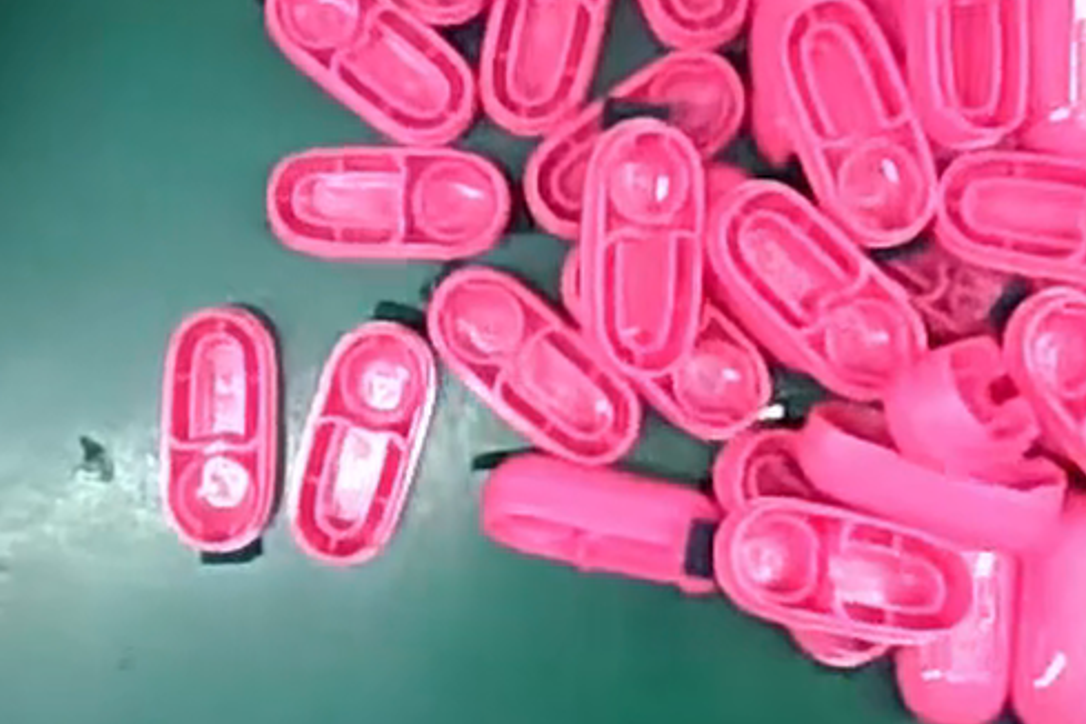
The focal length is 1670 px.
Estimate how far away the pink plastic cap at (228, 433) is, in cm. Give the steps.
Opposite edges: (220, 308), (220, 559)
True size ~ 3.6 cm
Size in the image = 559 - 308 = 251 px
Distance = focal length * true size / size in the image = 1670 * 3.6 / 251 = 24.0 cm
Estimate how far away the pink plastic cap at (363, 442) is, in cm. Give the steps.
Opposite edges: (397, 322), (328, 564)
True size ~ 3.5 cm
Size in the image = sqrt((397 - 328)**2 + (564 - 322)**2) = 252 px
Distance = focal length * true size / size in the image = 1670 * 3.5 / 252 = 23.2 cm
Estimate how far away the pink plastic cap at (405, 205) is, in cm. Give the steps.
Opposite edges: (266, 205), (513, 205)
True size ~ 3.5 cm
Size in the image = 513 - 266 = 247 px
Distance = focal length * true size / size in the image = 1670 * 3.5 / 247 = 23.7 cm
